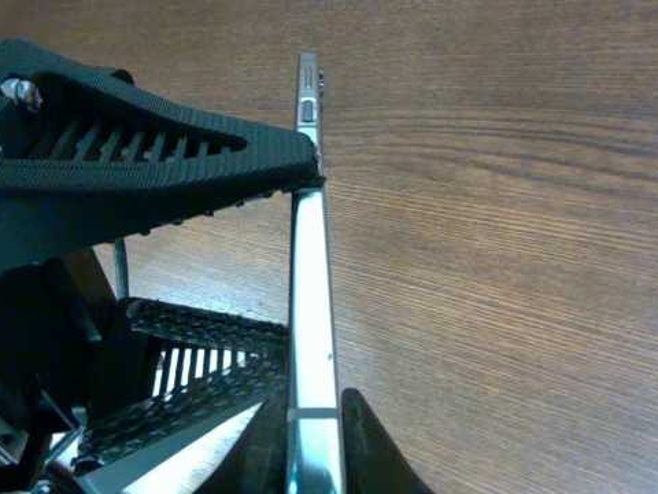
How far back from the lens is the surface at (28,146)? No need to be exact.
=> Depth: 9cm.
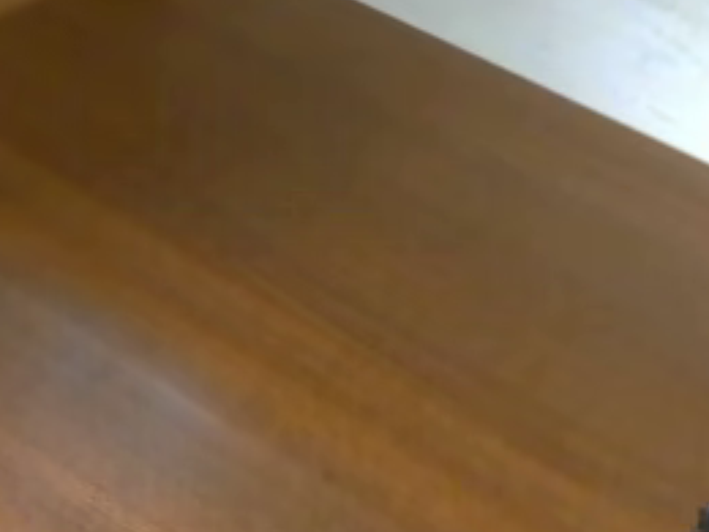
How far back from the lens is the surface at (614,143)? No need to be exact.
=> Depth: 81cm.
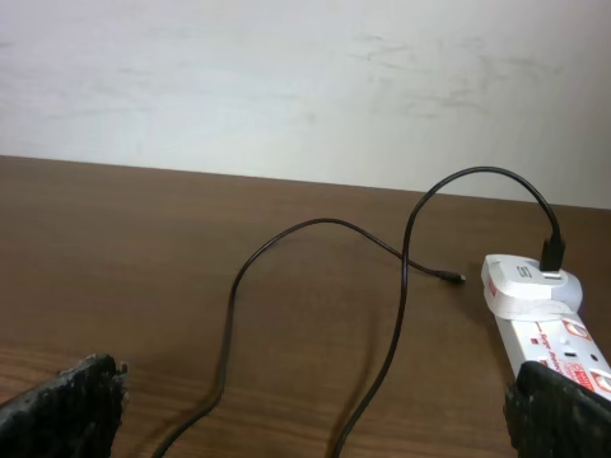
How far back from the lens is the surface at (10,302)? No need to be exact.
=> Depth: 38cm.
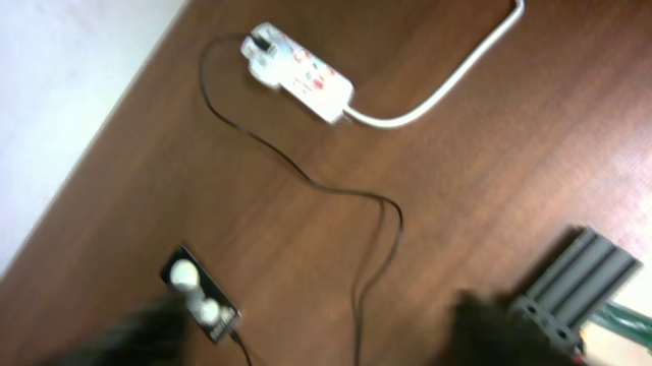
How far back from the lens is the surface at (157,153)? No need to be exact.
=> Depth: 62cm.
